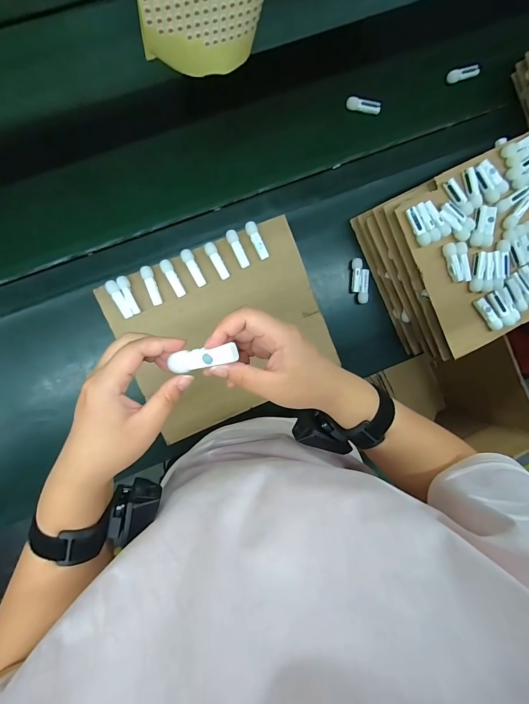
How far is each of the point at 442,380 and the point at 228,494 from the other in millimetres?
1029

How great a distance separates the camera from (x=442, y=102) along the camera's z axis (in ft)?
2.016

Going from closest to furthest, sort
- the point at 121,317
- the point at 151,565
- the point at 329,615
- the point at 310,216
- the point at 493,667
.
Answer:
the point at 493,667 < the point at 329,615 < the point at 151,565 < the point at 121,317 < the point at 310,216

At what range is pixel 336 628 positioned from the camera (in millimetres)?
172

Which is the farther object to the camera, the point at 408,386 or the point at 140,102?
the point at 408,386

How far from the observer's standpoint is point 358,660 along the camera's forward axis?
0.158m

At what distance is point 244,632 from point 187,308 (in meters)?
0.444

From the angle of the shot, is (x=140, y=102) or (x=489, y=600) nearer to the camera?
(x=489, y=600)

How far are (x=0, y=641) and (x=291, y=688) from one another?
262mm

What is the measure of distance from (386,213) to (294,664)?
0.576 metres

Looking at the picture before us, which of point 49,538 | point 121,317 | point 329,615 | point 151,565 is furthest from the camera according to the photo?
point 121,317

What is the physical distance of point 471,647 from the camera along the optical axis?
15.0cm

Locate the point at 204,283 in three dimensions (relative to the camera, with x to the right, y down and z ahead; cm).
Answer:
(-10.2, -11.7, 53.2)

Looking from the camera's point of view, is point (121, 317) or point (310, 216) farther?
point (310, 216)

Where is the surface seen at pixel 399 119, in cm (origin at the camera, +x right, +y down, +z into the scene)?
(26.2, -45.0, 60.5)

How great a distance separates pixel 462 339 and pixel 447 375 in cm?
55.4

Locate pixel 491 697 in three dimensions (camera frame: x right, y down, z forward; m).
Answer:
(0.099, 0.152, 0.137)

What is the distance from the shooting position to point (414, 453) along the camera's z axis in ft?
1.040

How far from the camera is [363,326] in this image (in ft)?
2.112

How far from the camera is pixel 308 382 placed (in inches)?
10.36

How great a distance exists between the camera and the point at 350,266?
613mm

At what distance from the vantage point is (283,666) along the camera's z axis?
0.535 ft

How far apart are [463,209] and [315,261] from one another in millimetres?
252
